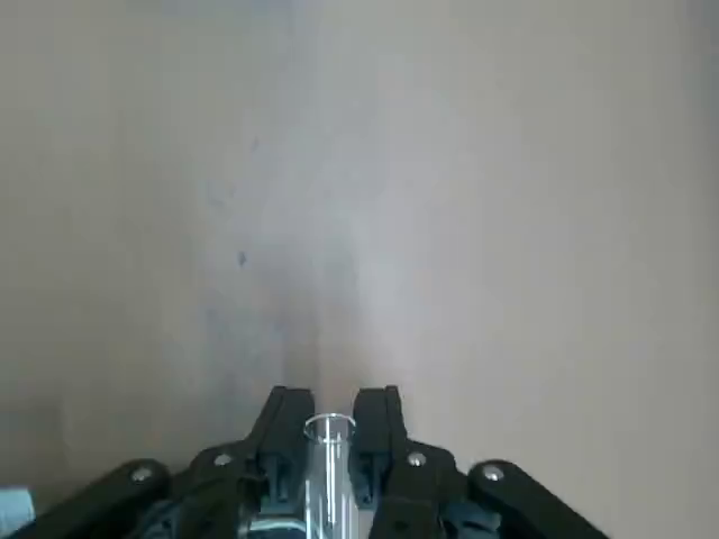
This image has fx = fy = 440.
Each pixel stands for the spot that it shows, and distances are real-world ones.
Work out how far the spot at pixel (601,190) is from the spot at pixel (126,346). Answer: 27.5 cm
Can you tell how far the spot at pixel (581,480) is from the camera? Answer: 23.3 cm
Work out how far the spot at pixel (126,346) is from the camera's viewpoint. Answer: 21.8 cm
camera to the spot at pixel (681,437) distance pls Answer: 24.0 cm
closer to camera: the spot at pixel (136,425) or the spot at pixel (601,190)? Answer: the spot at pixel (136,425)
Along the viewing direction, how far away is the spot at pixel (495,247)? Answer: 24.2 cm
Find the distance between the spot at pixel (681,437) and the spot at pixel (495,247). Answer: 14.8 cm
The spot at pixel (613,401) is how far from the camera? Answer: 23.9 cm
